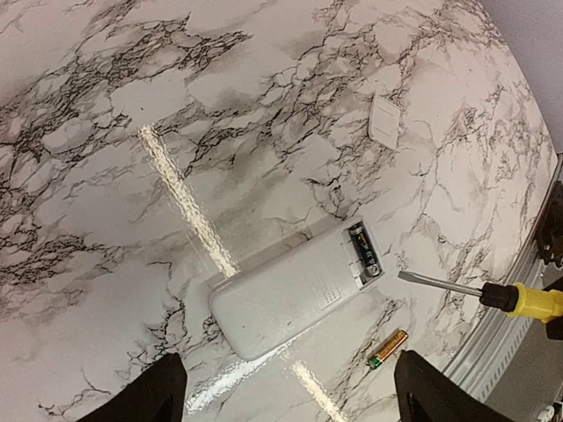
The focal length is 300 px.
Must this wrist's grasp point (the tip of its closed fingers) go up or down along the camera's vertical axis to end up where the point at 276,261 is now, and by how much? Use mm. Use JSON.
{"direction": "up", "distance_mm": 24}

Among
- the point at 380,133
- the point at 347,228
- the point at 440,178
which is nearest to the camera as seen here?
the point at 347,228

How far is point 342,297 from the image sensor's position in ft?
0.675

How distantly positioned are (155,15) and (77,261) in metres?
0.201

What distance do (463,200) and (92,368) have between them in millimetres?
378

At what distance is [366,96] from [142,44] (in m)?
0.200

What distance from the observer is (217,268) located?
0.194 m

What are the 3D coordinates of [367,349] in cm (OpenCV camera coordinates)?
(6.8, 11.3, 23.0)

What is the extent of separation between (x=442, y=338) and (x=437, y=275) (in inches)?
2.73

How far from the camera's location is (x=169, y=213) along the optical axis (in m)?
0.186

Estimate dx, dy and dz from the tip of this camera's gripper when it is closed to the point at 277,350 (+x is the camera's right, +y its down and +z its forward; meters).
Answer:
(-0.008, 0.045, 0.110)

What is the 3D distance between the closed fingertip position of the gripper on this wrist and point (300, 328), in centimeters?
10.2

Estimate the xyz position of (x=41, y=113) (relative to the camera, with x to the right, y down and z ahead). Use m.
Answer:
(-0.178, -0.075, 0.156)

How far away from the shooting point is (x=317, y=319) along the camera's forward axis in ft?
0.646

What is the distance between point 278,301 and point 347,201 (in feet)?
0.324

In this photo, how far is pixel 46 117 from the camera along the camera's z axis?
157mm

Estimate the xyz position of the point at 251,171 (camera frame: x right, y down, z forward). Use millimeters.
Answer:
(-26, -32, 209)

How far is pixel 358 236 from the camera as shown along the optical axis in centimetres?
22.1

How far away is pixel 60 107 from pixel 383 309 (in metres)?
0.305

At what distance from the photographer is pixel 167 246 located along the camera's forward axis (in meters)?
0.184

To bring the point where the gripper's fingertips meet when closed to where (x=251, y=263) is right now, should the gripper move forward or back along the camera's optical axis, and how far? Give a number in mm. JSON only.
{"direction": "forward", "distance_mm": 110}

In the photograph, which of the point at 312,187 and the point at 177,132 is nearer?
the point at 177,132

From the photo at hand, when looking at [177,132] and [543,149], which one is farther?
[543,149]

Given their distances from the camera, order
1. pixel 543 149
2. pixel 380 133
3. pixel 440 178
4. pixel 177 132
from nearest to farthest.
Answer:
1. pixel 177 132
2. pixel 380 133
3. pixel 440 178
4. pixel 543 149

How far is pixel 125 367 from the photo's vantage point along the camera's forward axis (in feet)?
0.538

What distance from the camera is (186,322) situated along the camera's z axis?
183mm

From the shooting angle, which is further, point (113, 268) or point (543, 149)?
point (543, 149)
